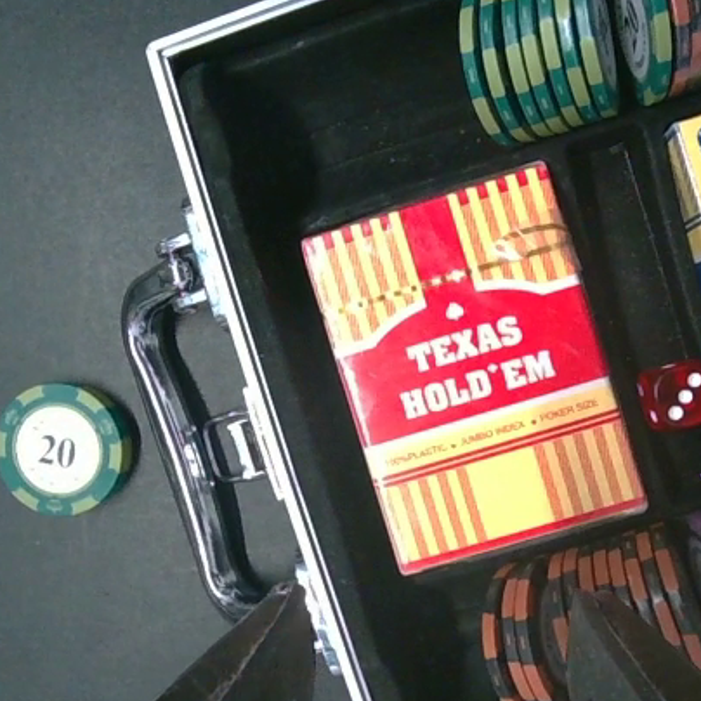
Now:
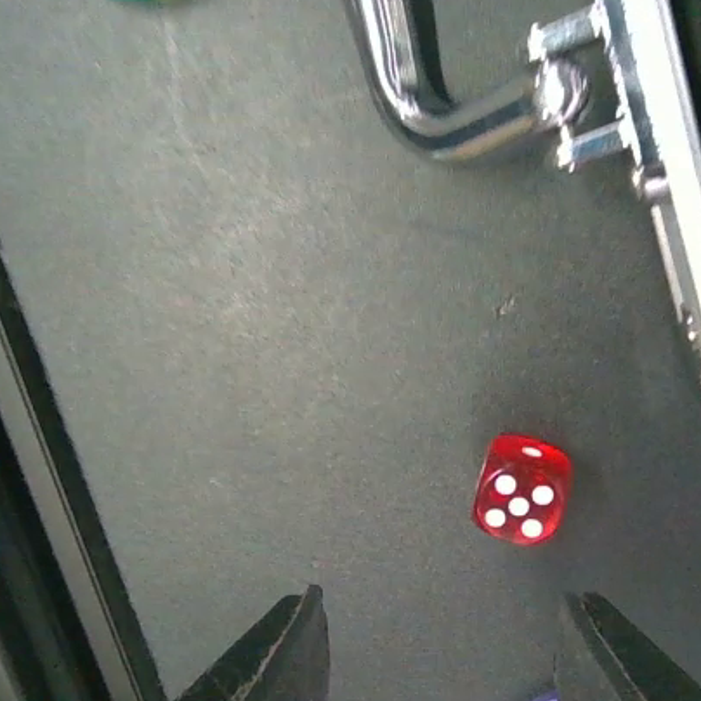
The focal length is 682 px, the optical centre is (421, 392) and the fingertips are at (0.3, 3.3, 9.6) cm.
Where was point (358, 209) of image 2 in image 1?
[197, 630]
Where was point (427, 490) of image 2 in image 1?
out of view
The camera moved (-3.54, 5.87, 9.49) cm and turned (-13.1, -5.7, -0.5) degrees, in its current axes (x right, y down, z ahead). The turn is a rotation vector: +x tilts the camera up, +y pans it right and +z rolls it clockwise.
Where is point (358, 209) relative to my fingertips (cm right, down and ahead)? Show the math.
Match in image 1: (197, 630)
Lens distortion: small
With the camera's turn undone = (197, 630) rotated by (13.1, 5.7, 0.5) degrees = (278, 460)
Disparity in y = 460 − 209 = 251 px
Pixels from centre = 460 − 392 = 68 px
Depth = (focal length × move down − pixels from centre × move ahead) / disparity = (682 × 5.87 − 68 × 9.49) / 251 = (4003.34 − 645.32) / 251 = 3358.02 / 251 = 13.4 cm
Right of the camera = (x − centre x) × depth / focal length = (358 − 421) × 13.4 / 682 = -1.2 cm
Down from the camera = (y − centre y) × depth / focal length = (209 − 392) × 13.4 / 682 = -3.6 cm
From the fingertips = (right, down, depth) − fingertips = (-1.2, -3.6, 13.4) − (0.3, 3.3, 9.6) = (-1.5, -6.9, 3.8) cm
Would the fingertips close on that exact spot? no
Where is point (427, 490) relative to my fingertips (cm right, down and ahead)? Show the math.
Match in image 1: out of view, so can't triangulate
Depth by eye ≈ 14.2 cm
Right of the camera = (x − centre x) × depth / focal length = (427 − 421) × 14.2 / 682 = 0.1 cm
Down from the camera = (y − centre y) × depth / focal length = (490 − 392) × 14.2 / 682 = 2.0 cm
From the fingertips = (right, down, depth) − fingertips = (0.1, 2.0, 14.2) − (0.3, 3.3, 9.6) = (-0.2, -1.3, 4.6) cm
Would the fingertips close on that exact spot? no
